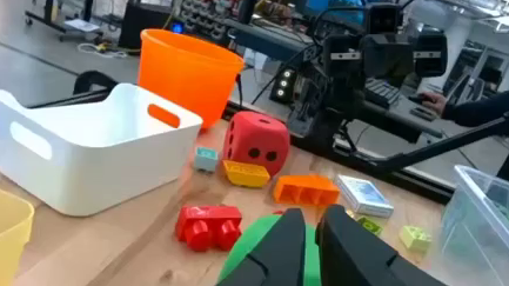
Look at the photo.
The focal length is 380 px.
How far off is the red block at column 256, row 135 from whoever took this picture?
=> 54.7 cm
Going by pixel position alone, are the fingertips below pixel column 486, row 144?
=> yes
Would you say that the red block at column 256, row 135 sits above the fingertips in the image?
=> yes
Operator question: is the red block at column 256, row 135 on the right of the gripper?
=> no
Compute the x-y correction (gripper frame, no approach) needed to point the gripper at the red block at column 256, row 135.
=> left: 3.8 cm; down: 10.5 cm
